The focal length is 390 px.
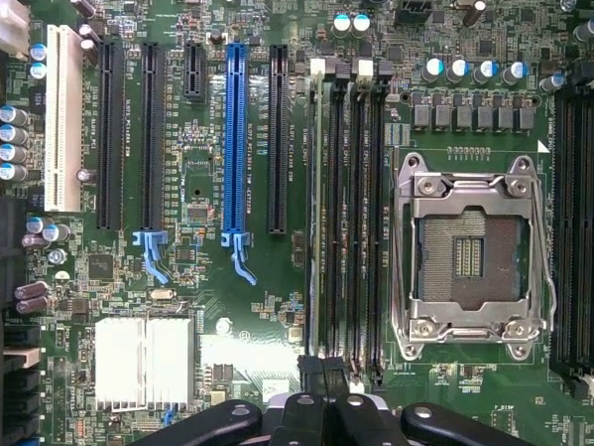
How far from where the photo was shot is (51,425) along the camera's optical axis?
194mm

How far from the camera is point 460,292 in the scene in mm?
192

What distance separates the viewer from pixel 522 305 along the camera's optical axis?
7.49 inches

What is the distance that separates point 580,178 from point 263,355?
0.182 metres

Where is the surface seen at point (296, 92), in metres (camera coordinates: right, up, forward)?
(0.000, 0.065, 0.194)

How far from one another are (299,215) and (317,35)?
0.296 feet

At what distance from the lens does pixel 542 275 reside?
0.192 metres

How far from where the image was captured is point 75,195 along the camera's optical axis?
0.188m

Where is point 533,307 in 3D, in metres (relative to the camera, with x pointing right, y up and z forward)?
(0.118, -0.042, 0.191)

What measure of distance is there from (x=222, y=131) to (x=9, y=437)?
173 millimetres

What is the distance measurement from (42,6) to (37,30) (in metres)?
0.012

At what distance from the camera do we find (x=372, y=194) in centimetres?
19.3

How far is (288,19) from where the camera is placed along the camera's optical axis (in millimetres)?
195

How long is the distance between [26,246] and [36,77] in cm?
8.0

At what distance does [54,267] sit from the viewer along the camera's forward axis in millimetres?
194

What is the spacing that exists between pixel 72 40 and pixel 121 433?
0.192 metres

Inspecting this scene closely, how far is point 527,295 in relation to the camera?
0.625 ft

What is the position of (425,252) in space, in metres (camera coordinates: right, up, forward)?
(0.064, -0.015, 0.192)
